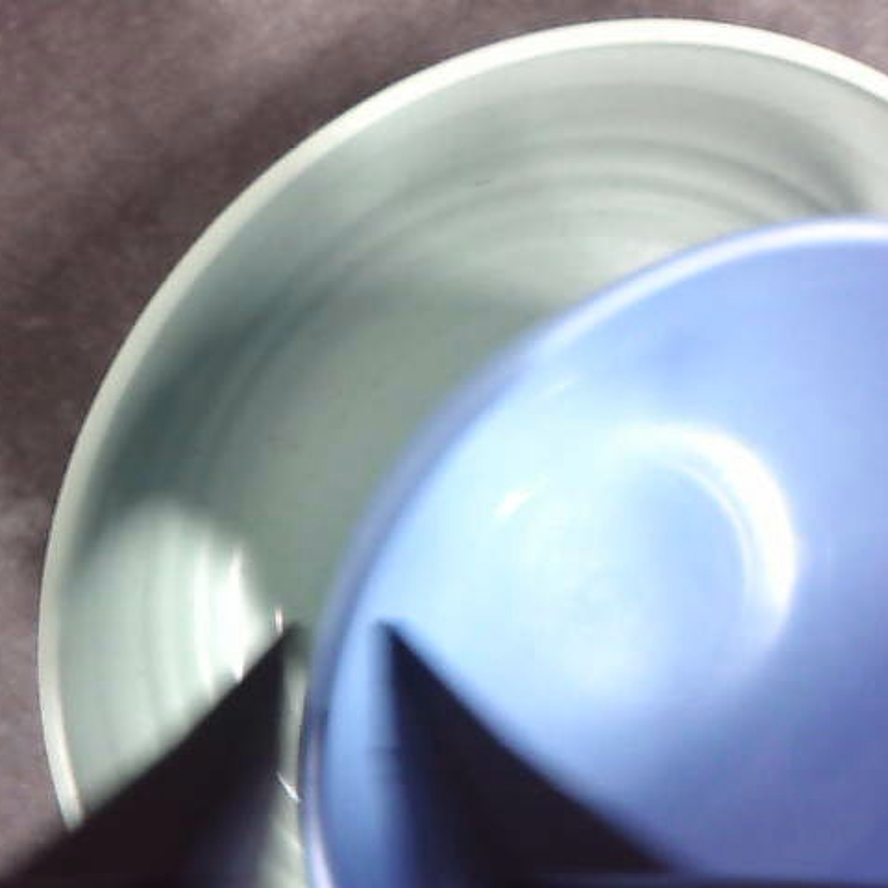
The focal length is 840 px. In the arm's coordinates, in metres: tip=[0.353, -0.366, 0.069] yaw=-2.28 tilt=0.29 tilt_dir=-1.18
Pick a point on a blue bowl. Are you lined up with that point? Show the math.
Blue bowl: at (626, 574)
Where the gripper would land: (322, 585)
Gap right in the image ≈ 0.066 m
Gap up in the image ≈ -0.004 m
Image right, in the arm's axes = (cos(yaw), sin(yaw)) = (cos(-2.28), sin(-2.28)) = (-0.651, -0.759)
Image up, in the arm's axes = (-sin(yaw), cos(yaw)) = (0.759, -0.651)
Move = gap right × image right + gap up × image up = 0.066 × (-0.651, -0.759) + (-0.004) × (0.759, -0.651) = (-0.046, -0.047) m
New position = tip + move = (0.353, -0.366) + (-0.046, -0.047) = (0.307, -0.413) m
Distance to move = √((-0.046)² + (-0.047)²) = 0.066 m
Lined up (within 0.02 m)? 0.066 ≥ 0.02, so no
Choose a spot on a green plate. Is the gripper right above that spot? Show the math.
Green plate: at (217, 481)
Where the gripper would land: (322, 585)
Gap right in the image ≈ -0.019 m
Gap up in the image ≈ 0.019 m
Image right, in the arm's axes = (cos(yaw), sin(yaw)) = (cos(-2.28), sin(-2.28)) = (-0.651, -0.759)
Image up, in the arm's axes = (-sin(yaw), cos(yaw)) = (0.759, -0.651)
Move = gap right × image right + gap up × image up = -0.019 × (-0.651, -0.759) + 0.019 × (0.759, -0.651) = (0.027, 0.002) m
New position = tip + move = (0.353, -0.366) + (0.027, 0.002) = (0.380, -0.364) m
Distance to move = √(0.027² + 0.002²) = 0.027 m
Lined up (within 0.02 m)? 0.027 ≥ 0.02, so no
